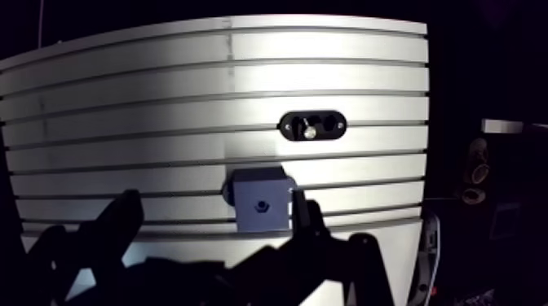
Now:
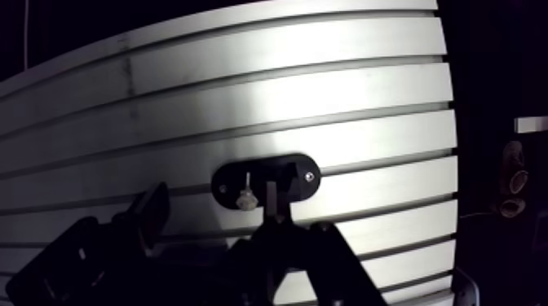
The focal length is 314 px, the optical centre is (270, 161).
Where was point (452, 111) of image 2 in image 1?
[427, 98]
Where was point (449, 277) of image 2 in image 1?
[419, 208]
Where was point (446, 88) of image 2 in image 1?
[424, 83]
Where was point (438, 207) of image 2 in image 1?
[412, 157]
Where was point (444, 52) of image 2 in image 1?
[427, 61]
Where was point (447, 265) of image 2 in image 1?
[417, 198]
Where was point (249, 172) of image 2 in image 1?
[305, 117]
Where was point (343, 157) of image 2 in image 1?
[359, 116]
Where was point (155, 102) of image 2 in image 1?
[247, 67]
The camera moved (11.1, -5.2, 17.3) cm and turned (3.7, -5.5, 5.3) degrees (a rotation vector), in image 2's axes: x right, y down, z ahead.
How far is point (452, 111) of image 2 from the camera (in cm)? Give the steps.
Same point in image 1: (427, 98)
Lens distortion: too large to triangulate
Estimated depth ≈ 28.6 cm
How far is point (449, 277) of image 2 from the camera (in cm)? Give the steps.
Same point in image 1: (419, 208)
Lens distortion: too large to triangulate
Estimated depth ≈ 31.8 cm
